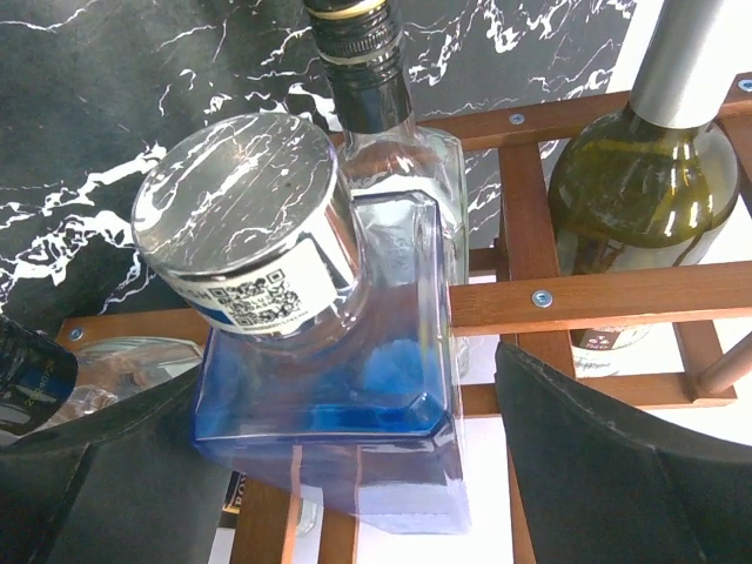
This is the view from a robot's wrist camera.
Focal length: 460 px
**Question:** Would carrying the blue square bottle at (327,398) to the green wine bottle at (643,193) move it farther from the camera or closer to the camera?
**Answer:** Farther

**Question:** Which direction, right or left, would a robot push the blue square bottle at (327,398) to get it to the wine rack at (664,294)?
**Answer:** Right

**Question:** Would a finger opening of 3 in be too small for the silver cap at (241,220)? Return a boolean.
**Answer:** False

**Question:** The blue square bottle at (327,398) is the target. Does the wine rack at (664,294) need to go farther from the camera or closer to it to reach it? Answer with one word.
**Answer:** Closer

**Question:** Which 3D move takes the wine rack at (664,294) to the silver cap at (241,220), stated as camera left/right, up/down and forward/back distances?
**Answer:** Left 5.0 in, up 0.5 in, back 4.1 in

